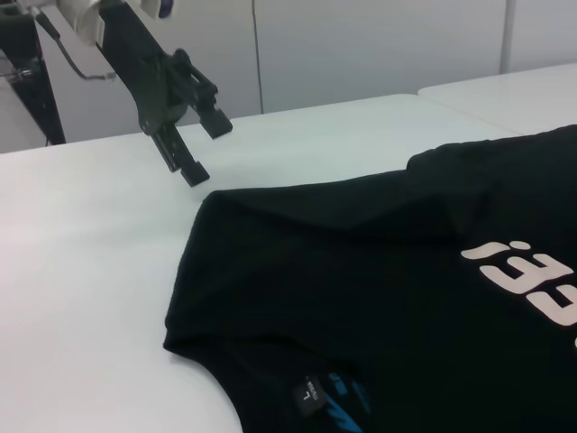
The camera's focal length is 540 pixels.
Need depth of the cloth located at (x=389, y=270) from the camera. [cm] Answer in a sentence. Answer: From the viewpoint of this photo, the cloth located at (x=389, y=270) is 37.8cm away.
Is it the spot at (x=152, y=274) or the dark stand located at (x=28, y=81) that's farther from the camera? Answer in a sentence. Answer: From the camera's viewpoint, the farther of the spot at (x=152, y=274) and the dark stand located at (x=28, y=81) is the dark stand located at (x=28, y=81).
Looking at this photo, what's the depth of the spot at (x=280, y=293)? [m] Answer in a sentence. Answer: Seen from the camera, the spot at (x=280, y=293) lies at a depth of 0.358m.
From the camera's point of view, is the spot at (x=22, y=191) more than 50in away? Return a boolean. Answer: False
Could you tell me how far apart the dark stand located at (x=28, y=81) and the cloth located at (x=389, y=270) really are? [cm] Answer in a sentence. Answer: Between the dark stand located at (x=28, y=81) and the cloth located at (x=389, y=270), the distance is 143.8cm.
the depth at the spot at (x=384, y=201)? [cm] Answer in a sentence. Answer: The spot at (x=384, y=201) appears at a camera distance of 46.6cm.
